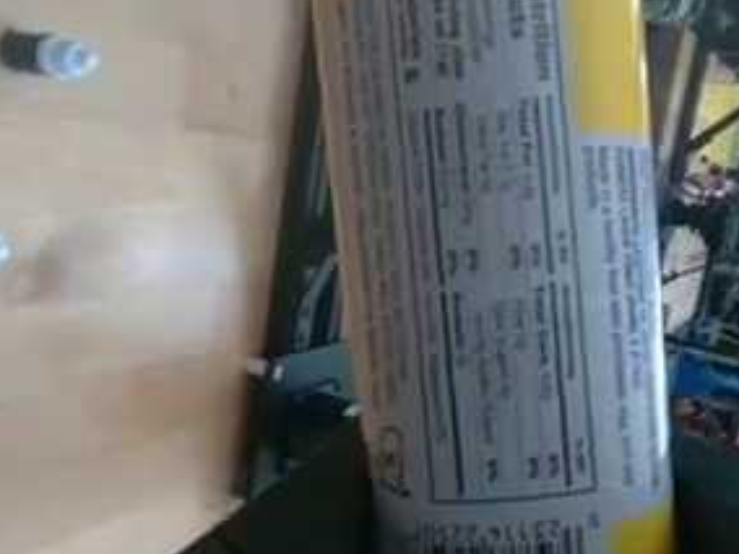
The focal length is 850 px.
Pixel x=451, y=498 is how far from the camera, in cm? I'd say 8 cm.
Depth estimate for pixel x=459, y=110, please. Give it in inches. Roughly 3 in from the viewpoint.
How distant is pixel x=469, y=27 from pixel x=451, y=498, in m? About 0.05 m, straight-line.
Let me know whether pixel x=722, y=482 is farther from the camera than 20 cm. no
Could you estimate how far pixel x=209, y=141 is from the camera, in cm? Pixel x=209, y=141 sits about 52 cm away.
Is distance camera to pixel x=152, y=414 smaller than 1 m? yes
